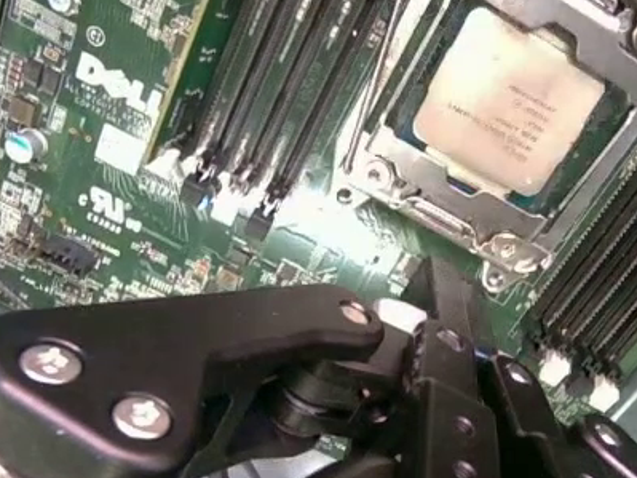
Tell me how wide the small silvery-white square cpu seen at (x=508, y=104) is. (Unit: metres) 0.044 m.
